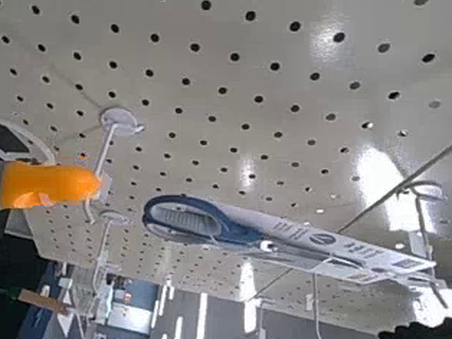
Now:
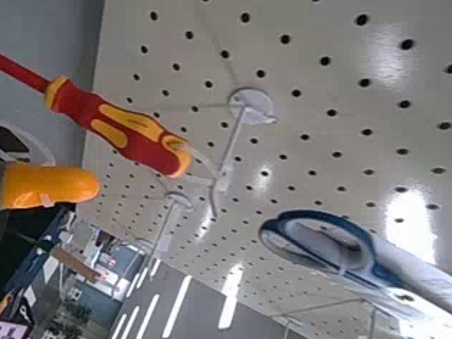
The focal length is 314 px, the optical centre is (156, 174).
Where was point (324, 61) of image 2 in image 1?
[149, 72]
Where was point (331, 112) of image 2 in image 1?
[178, 110]
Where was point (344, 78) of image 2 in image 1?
[170, 81]
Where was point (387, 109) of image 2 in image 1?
[214, 97]
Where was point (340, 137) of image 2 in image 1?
[196, 128]
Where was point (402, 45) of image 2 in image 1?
[191, 48]
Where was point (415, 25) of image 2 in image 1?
[190, 33]
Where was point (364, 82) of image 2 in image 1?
[186, 81]
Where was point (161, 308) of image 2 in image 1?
[188, 329]
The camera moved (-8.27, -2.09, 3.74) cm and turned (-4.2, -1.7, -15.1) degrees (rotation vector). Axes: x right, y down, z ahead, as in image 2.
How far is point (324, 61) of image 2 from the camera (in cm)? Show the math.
In image 1: (149, 72)
Lens distortion: small
Corrected for the turn = (149, 72) rotated by (4.2, 1.7, 15.1) degrees = (189, 49)
Disparity in x = 189 - 324 = -135 px
Pixels from centre = 189 - 156 = 33 px
Depth = (focal length * move right - pixels from centre * move ahead) / disparity = (314 * (-8.27) - 33 * 3.74) / (-135) = (-2596.78 - 123.42) / (-135) = -2720.2 / (-135) = 20.1 cm
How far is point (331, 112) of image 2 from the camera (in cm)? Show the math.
In image 1: (178, 110)
Lens distortion: small
Corrected for the turn = (178, 110) rotated by (4.2, 1.7, 15.1) degrees = (207, 95)
Disparity in x = 207 - 331 = -124 px
Pixels from centre = 207 - 156 = 51 px
Depth = (focal length * move right - pixels from centre * move ahead) / disparity = (314 * (-8.27) - 51 * 3.74) / (-124) = (-2596.78 - 190.74) / (-124) = -2787.52 / (-124) = 22.5 cm
